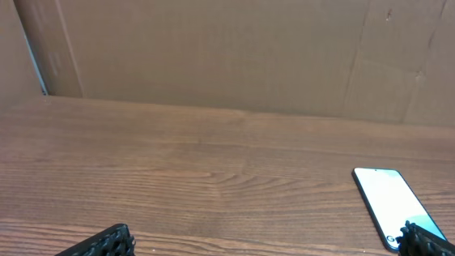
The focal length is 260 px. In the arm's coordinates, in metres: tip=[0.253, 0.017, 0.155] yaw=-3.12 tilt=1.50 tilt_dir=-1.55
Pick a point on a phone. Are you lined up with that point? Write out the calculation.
Phone: at (394, 206)
Spot straight below the gripper: below the picture
Error right in the picture ≈ 0.194 m
Error up in the picture ≈ 0.201 m
Picture right, in the arm's axes = (cos(yaw), sin(yaw)) = (cos(-3.12), sin(-3.12)) = (-1.000, -0.022)
Picture up, in the arm's axes = (-sin(yaw), cos(yaw)) = (0.022, -1.000)
Move = error right × picture right + error up × picture up = 0.194 × (-1.000, -0.022) + 0.201 × (0.022, -1.000) = (-0.190, -0.205) m
New position = tip + move = (0.253, 0.017) + (-0.190, -0.205) = (0.063, -0.188) m
Length of the move = √((-0.190)² + (-0.205)²) = 0.280 m
Lined up (within 0.02 m)? 0.280 ≥ 0.02, so no
